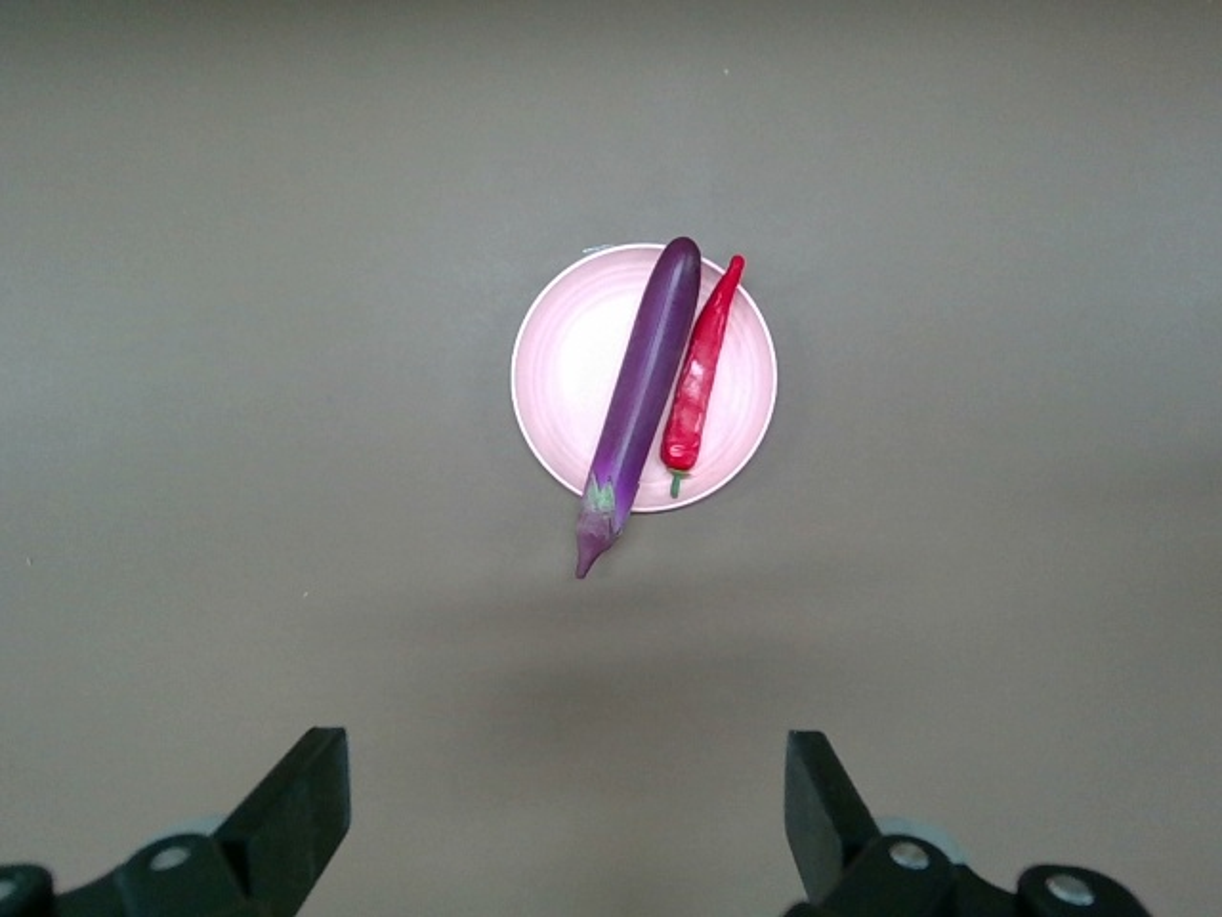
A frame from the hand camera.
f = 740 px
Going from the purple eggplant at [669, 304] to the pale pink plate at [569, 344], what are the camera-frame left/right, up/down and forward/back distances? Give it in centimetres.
7.3 cm left / 2.0 cm down / 5.1 cm forward.

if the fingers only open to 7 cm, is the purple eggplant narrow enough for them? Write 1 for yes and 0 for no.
1

